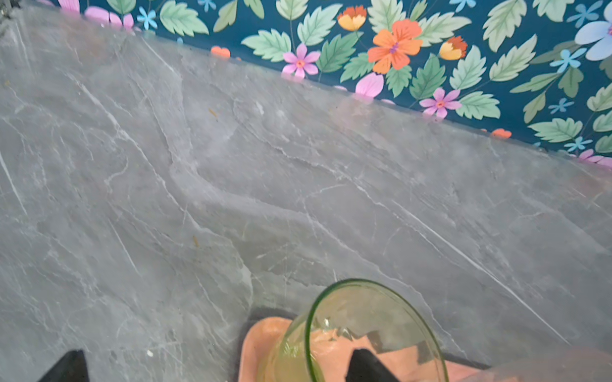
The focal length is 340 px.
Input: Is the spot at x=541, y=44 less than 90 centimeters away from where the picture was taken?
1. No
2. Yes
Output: 2
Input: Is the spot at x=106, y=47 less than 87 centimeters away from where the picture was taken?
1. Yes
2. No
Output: 1
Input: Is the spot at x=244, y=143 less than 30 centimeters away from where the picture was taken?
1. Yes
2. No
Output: 2
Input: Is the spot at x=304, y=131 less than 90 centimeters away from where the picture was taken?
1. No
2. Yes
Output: 2
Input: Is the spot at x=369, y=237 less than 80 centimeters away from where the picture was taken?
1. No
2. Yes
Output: 2
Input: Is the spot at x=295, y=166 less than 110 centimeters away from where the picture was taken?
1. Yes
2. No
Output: 1
